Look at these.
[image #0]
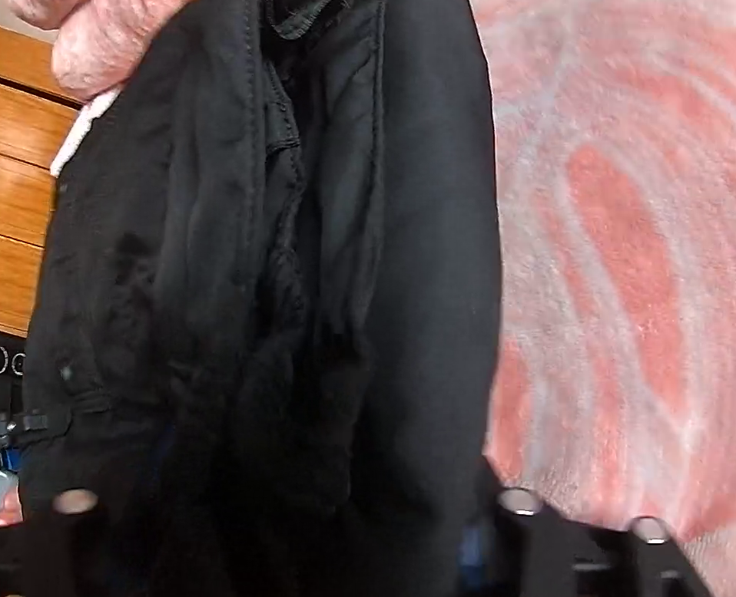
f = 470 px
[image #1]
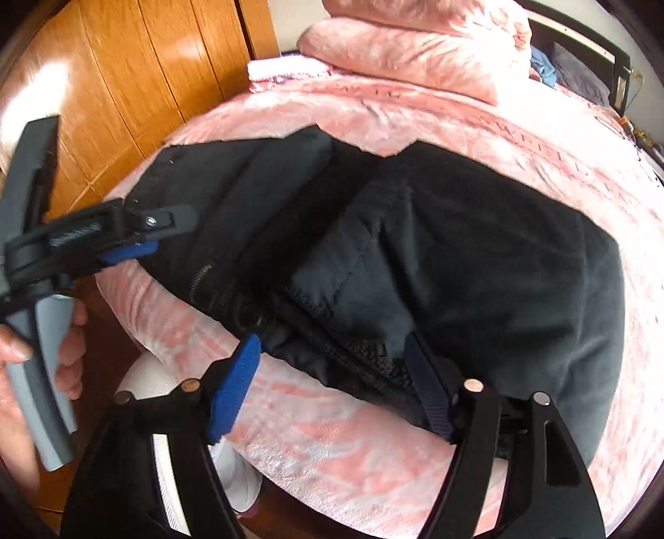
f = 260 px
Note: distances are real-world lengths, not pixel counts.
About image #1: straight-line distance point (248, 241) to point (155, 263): 12.3cm
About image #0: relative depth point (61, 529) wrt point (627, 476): -2.1cm
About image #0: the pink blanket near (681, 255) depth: 8.7cm
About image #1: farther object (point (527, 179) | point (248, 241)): Point (527, 179)
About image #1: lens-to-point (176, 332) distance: 20.7cm
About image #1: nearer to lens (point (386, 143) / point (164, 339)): Point (164, 339)
